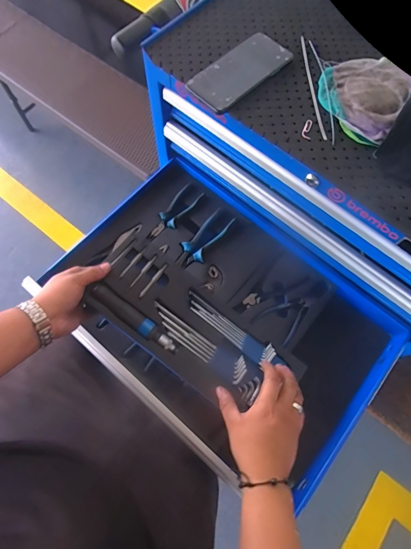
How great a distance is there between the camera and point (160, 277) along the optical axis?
21.50 inches

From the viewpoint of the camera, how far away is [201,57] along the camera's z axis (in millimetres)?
500

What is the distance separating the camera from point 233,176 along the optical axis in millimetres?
683

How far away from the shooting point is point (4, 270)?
1392 millimetres

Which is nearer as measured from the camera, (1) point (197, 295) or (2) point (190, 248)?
(1) point (197, 295)

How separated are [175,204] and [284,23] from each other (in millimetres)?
363

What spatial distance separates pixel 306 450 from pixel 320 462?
0.055 m

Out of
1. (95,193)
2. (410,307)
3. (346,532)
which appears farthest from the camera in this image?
(95,193)

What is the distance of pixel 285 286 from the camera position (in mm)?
634

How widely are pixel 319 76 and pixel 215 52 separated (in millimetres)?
165

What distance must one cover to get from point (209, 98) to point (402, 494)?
1416 millimetres

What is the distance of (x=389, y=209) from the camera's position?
16.52 inches

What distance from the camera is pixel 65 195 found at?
5.019ft

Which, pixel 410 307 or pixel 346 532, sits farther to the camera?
pixel 346 532

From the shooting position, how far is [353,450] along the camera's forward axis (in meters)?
1.225

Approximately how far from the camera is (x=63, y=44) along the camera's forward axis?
1.240m

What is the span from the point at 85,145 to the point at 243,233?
4.184 feet

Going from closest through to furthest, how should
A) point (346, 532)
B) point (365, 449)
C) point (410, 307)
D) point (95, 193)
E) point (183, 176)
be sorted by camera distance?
point (410, 307), point (183, 176), point (346, 532), point (365, 449), point (95, 193)

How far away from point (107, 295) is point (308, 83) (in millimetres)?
447

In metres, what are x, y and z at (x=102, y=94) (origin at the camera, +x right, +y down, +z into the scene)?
(-0.385, -0.669, 1.207)

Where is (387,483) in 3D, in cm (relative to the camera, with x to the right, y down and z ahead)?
(64.4, 73.9, 114.5)

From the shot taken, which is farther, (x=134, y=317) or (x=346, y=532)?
(x=346, y=532)

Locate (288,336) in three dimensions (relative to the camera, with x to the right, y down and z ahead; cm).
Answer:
(15.4, 11.5, 59.9)
